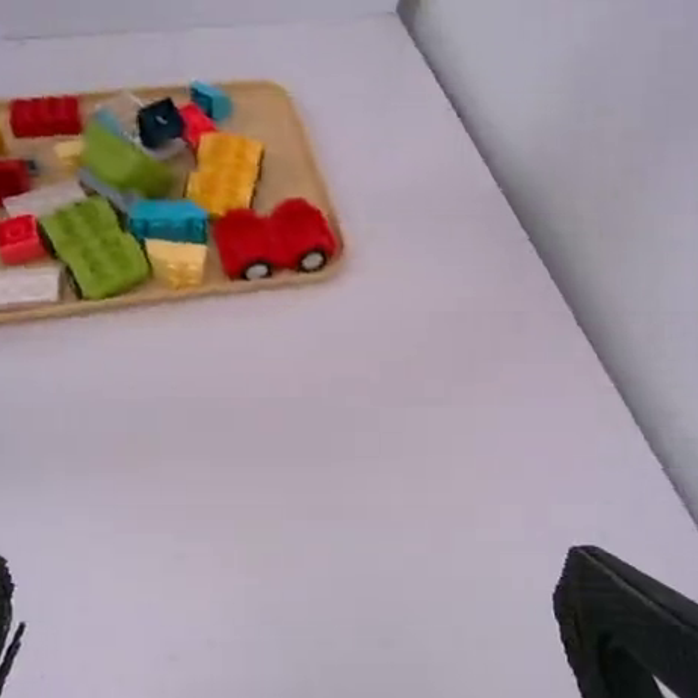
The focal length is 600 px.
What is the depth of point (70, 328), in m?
0.459
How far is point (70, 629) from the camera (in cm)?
34.9
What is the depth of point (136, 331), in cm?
46.2
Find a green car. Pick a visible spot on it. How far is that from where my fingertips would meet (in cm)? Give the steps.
Where the fingertips would meet: pixel (288, 583), depth ≈ 9.5 cm
Green car: pixel (106, 260), depth ≈ 46.4 cm
Forward = object depth - fingertip depth = 46.4 - 9.5 = 36.9 cm
Right of the fingertips ≈ -14.0 cm
Down from the fingertips ≈ -11.8 cm
Distance = √(forward² + right² + down²) = √(36.9² + (-14.0)² + (-11.8)²) = 41.2 cm
